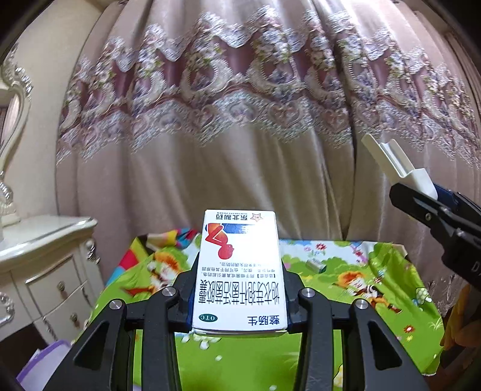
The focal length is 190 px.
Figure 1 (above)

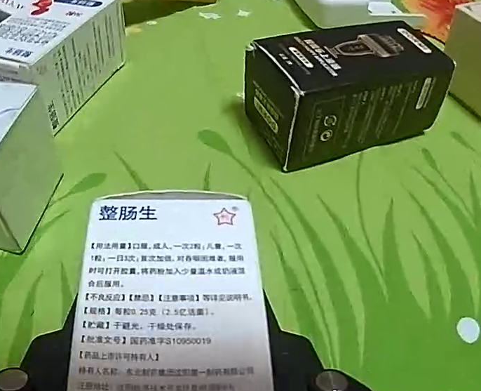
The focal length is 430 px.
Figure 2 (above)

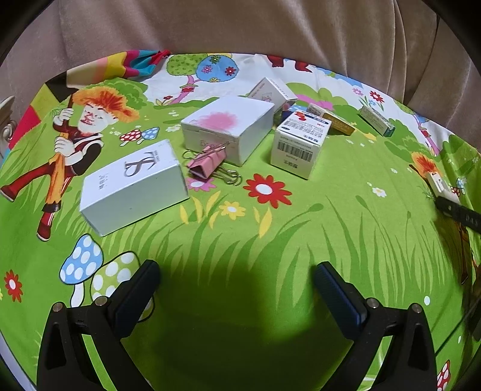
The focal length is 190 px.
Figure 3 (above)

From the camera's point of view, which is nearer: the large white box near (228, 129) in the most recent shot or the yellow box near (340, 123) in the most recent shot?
the large white box

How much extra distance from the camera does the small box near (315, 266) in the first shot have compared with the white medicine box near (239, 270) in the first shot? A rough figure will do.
roughly 50 cm

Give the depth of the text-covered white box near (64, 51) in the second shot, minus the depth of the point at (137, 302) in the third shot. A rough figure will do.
8 cm

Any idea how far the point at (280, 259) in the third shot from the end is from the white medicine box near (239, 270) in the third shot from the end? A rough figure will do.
roughly 2 cm

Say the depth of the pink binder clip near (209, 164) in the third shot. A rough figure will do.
roughly 15 cm

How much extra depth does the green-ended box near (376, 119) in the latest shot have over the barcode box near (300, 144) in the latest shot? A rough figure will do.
roughly 10 cm

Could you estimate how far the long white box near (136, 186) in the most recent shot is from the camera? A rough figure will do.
roughly 11 cm

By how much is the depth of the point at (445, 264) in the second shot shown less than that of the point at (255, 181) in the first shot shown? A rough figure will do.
52 cm

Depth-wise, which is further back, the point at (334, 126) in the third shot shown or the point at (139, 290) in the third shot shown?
the point at (334, 126) in the third shot shown

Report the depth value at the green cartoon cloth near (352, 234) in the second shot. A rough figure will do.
roughly 15 cm

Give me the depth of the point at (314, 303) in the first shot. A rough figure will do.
roughly 7 cm

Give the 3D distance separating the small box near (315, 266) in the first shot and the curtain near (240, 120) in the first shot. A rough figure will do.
roughly 58 cm

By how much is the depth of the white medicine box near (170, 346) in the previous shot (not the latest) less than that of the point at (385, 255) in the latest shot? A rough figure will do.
3 cm

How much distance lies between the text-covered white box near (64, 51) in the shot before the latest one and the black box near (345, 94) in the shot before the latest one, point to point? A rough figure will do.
roughly 11 cm

